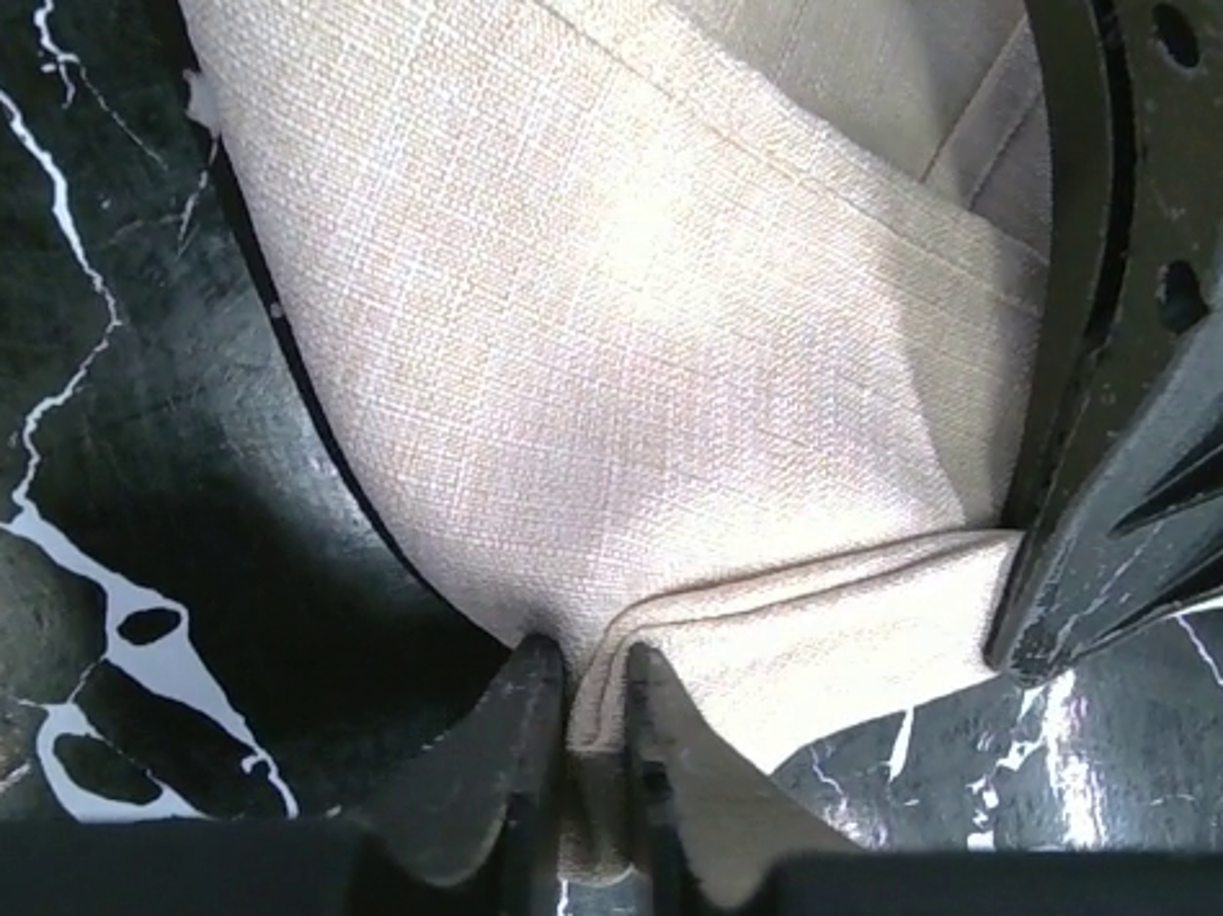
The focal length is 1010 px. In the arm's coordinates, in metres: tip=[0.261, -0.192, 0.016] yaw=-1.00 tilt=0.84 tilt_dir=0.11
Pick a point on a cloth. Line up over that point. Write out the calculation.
Cloth: pixel (648, 210)
Where the gripper would land: (602, 671)
Error right in the image ≈ 0.005 m
Error up in the image ≈ 0.066 m
Image right, in the arm's axes = (cos(yaw), sin(yaw)) = (cos(-1.00), sin(-1.00)) = (0.540, -0.841)
Image up, in the arm's axes = (-sin(yaw), cos(yaw)) = (0.841, 0.540)
Move = error right × image right + error up × image up = 0.005 × (0.540, -0.841) + 0.066 × (0.841, 0.540) = (0.058, 0.031) m
New position = tip + move = (0.261, -0.192) + (0.058, 0.031) = (0.319, -0.161) m
Length of the move = √(0.058² + 0.031²) = 0.066 m
Already lined up (within 0.02 m)? 0.066 ≥ 0.02, so no
